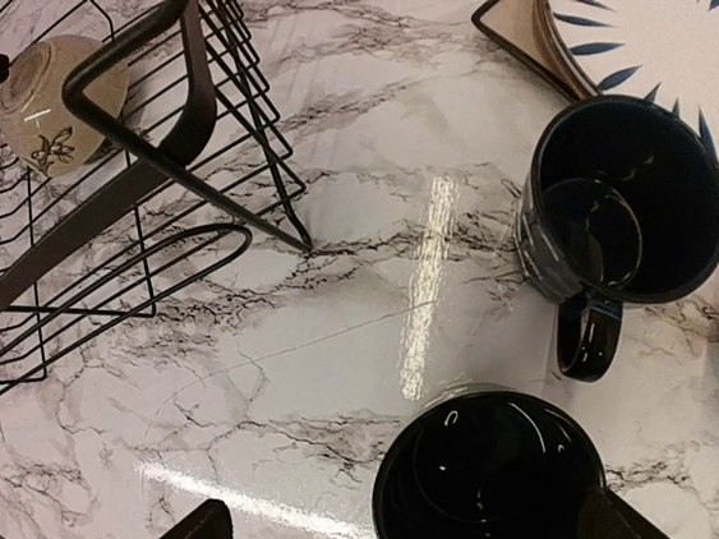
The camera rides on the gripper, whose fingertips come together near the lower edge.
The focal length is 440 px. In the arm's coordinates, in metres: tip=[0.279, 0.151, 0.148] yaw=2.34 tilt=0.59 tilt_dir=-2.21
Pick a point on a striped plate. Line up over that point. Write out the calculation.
Striped plate: at (690, 64)
Spot straight below the gripper: (427, 433)
Gap right in the picture ~ 0.175 m
Gap up in the picture ~ 0.213 m
Picture right, in the arm's axes = (cos(yaw), sin(yaw)) = (cos(2.34), sin(2.34)) = (-0.696, 0.718)
Picture up, in the arm's axes = (-sin(yaw), cos(yaw)) = (-0.718, -0.696)
Move = gap right * picture right + gap up * picture up = 0.175 * (-0.696, 0.718) + 0.213 * (-0.718, -0.696) = (-0.275, -0.023) m
New position = tip + move = (0.279, 0.151) + (-0.275, -0.023) = (0.004, 0.128) m
Distance to move = sqrt((-0.275)**2 + (-0.023)**2) = 0.276 m
Already lined up (within 0.02 m)? 0.276 >= 0.02, so no
